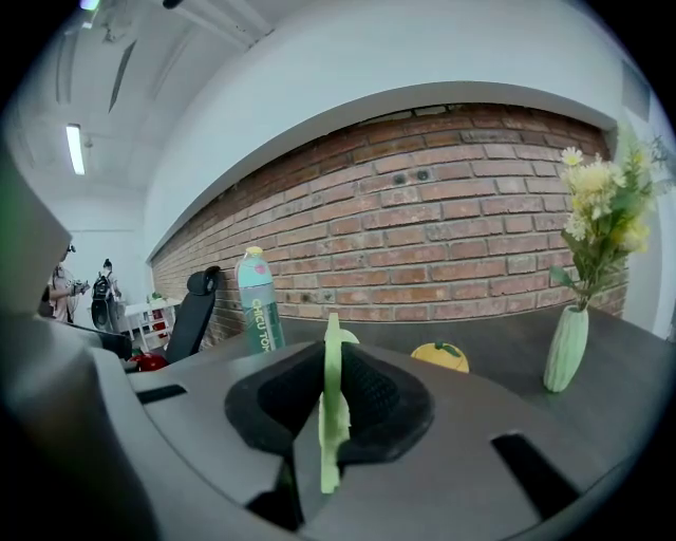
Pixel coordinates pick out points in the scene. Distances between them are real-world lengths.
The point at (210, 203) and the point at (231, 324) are 0.802 metres apart.
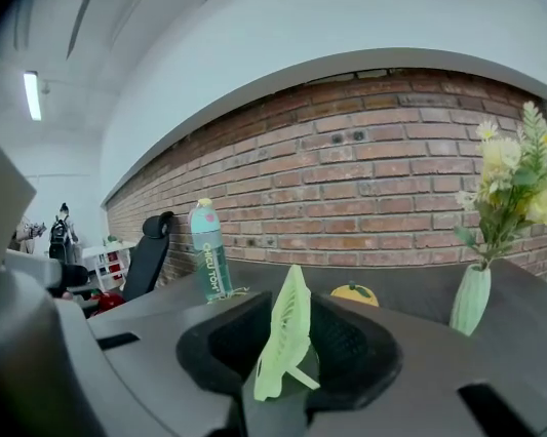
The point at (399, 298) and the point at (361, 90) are 0.646 metres apart.
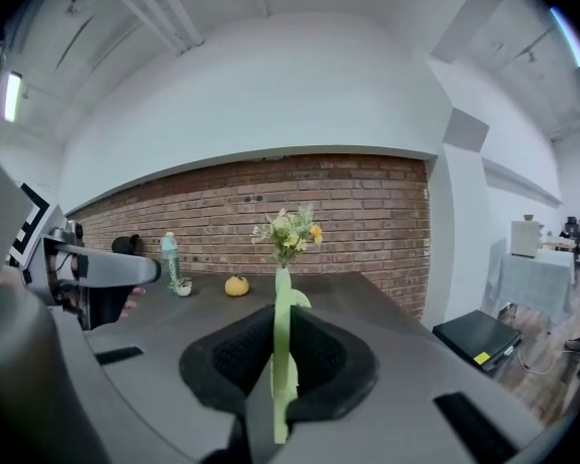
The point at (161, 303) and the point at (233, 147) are 0.799 metres apart.
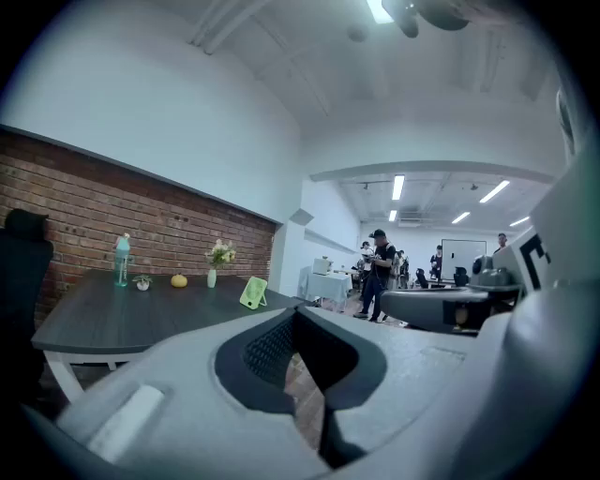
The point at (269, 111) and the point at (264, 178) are 0.943 metres apart.
